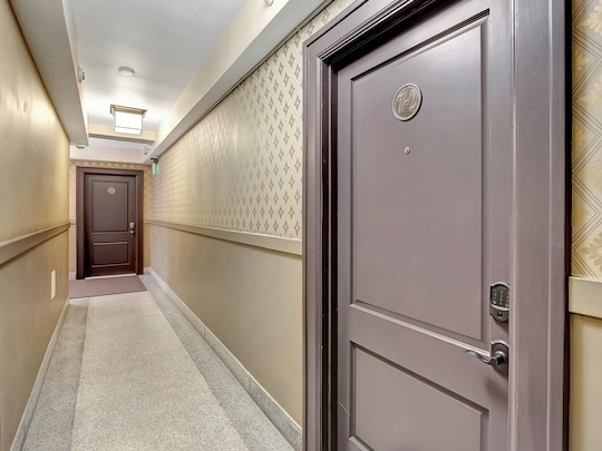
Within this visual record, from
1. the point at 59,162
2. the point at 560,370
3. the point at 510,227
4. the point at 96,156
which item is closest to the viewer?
the point at 560,370

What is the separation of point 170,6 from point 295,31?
0.94m

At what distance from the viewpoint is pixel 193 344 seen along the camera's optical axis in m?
3.31

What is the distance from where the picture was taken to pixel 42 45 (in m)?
2.03

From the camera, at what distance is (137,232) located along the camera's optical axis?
275 inches

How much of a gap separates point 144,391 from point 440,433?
83.0 inches

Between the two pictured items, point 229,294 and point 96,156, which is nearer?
point 229,294

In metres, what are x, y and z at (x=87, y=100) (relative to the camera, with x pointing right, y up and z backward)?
(-2.51, 1.47, -4.03)

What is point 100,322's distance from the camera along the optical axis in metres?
3.94

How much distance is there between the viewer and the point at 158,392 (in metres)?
2.42

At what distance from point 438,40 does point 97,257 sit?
722cm

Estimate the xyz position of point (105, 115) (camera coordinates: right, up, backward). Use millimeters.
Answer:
(-2637, 1495, -4621)

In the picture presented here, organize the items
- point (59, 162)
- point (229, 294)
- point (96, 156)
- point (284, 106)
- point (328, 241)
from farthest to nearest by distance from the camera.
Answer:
point (96, 156) → point (59, 162) → point (229, 294) → point (284, 106) → point (328, 241)

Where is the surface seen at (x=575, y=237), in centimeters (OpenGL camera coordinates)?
(64, -3, -75)

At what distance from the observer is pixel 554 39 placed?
29.7 inches

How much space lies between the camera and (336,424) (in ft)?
5.19

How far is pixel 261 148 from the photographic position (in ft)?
7.26

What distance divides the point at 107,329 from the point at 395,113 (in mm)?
3789

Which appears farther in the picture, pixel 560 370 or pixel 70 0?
pixel 70 0

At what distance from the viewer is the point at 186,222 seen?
427cm

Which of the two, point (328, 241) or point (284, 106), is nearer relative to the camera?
point (328, 241)

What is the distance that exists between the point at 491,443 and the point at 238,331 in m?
1.97

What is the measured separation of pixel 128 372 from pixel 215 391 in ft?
2.65
